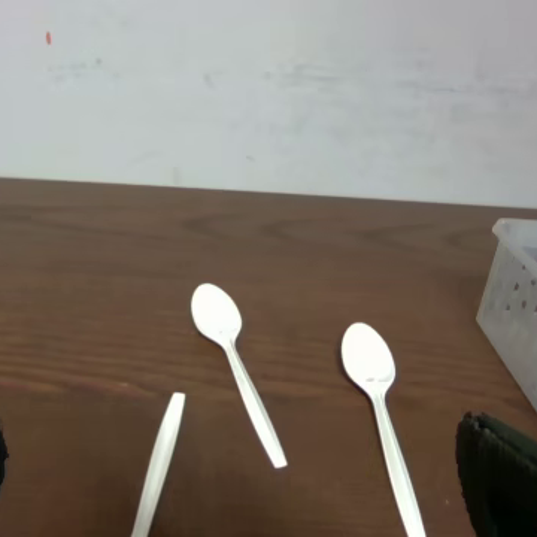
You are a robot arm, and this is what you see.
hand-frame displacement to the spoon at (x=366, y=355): right: 4.1 inches, then down: 5.5 inches, then forward: 8.7 inches
